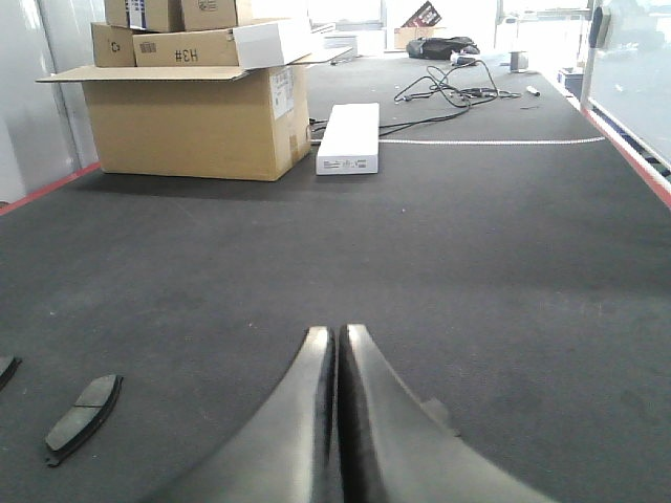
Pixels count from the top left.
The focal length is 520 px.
* **shallower of the point at (320, 386) and the point at (38, 96):** the point at (320, 386)
* **shallower of the point at (642, 110) and the point at (360, 194):** the point at (360, 194)
* **shallower of the point at (455, 424) and the point at (318, 61):** the point at (455, 424)
* **the point at (95, 49) range from camera:** 1172 mm
* **line length the point at (360, 194) to the point at (38, 96):** 801 mm
* **estimated 3D distance, the point at (642, 110) to the point at (95, 49):** 1268 mm
